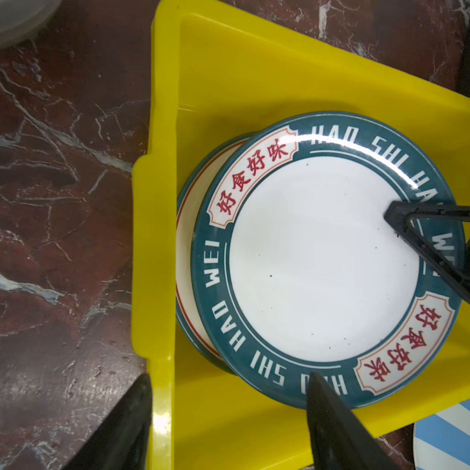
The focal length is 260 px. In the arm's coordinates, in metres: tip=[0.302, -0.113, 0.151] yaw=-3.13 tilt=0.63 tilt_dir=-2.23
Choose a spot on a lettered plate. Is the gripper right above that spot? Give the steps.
Lettered plate: pixel (317, 294)
Where the gripper would land: (171, 319)
Gap right in the image ≈ 0.099 m
Gap up in the image ≈ 0.011 m
Image right, in the arm's axes = (cos(yaw), sin(yaw)) = (cos(-3.13), sin(-3.13)) = (-1.000, -0.012)
Image up, in the arm's axes = (-sin(yaw), cos(yaw)) = (0.012, -1.000)
Move = gap right × image right + gap up × image up = 0.099 × (-1.000, -0.012) + 0.011 × (0.012, -1.000) = (-0.099, -0.012) m
Target = tip + move = (0.302, -0.113) + (-0.099, -0.012) = (0.203, -0.125) m
Length of the move = √((-0.099)² + (-0.012)²) = 0.100 m
Lined up (within 0.02 m)? 0.100 ≥ 0.02, so no
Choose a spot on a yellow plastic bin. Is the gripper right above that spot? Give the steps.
Yellow plastic bin: pixel (238, 74)
Where the gripper would land: (171, 319)
Gap right in the image ≈ 0.039 m
Gap up in the image ≈ 0.150 m
Image right, in the arm's axes = (cos(yaw), sin(yaw)) = (cos(-3.13), sin(-3.13)) = (-1.000, -0.012)
Image up, in the arm's axes = (-sin(yaw), cos(yaw)) = (0.012, -1.000)
Move = gap right × image right + gap up × image up = 0.039 × (-1.000, -0.012) + 0.150 × (0.012, -1.000) = (-0.037, -0.150) m
Target = tip + move = (0.302, -0.113) + (-0.037, -0.150) = (0.265, -0.263) m
Length of the move = √((-0.037)² + (-0.150)²) = 0.154 m
Lined up (within 0.02 m)? 0.154 ≥ 0.02, so no
